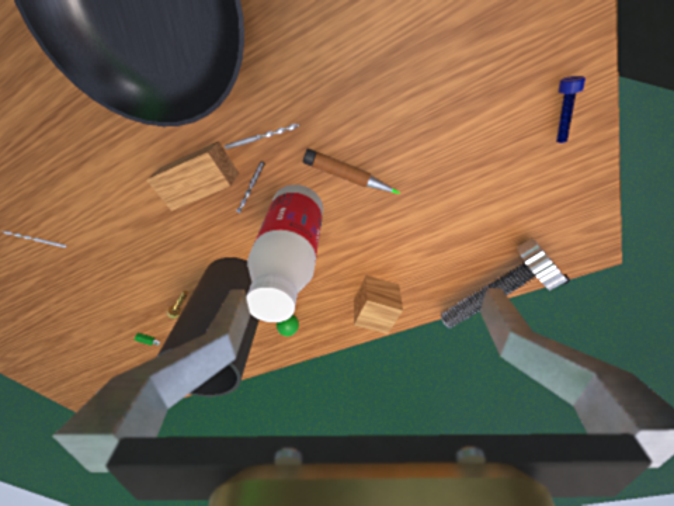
**Please tell me the depth of the block at pixel <194, 176> as seen from the camera. Reply in plain English.**
I'd say 0.26 m.

**If I'm looking through this camera, how far away is the bottle at pixel <284, 252>? Reply in plain English.**
About 0.22 m from the camera.

**Depth to the bowl at pixel <143, 52>, please. Reply in plain English.**
Roughly 0.23 m from the viewpoint.

**Estimate how far from the lens the marker at pixel <344, 170> is. Reply in plain English.**
Roughly 0.27 m.

**Is the bolt at pixel <567, 104> in front of the point at <416, 349>, as seen from the camera? (Y/N)**
Y.

**How far does the point at <281, 405> lie from the point of view of this shot? Reply in plain English.**
2.25 m.

**how far away is the point at <520, 16> from the camera in this shot
Reply in plain English.**
About 0.21 m from the camera.

**Depth comparison between the point at <639, 249> and the point at <650, 323>: which is farther? Reply in plain English.**
That would be the point at <650, 323>.

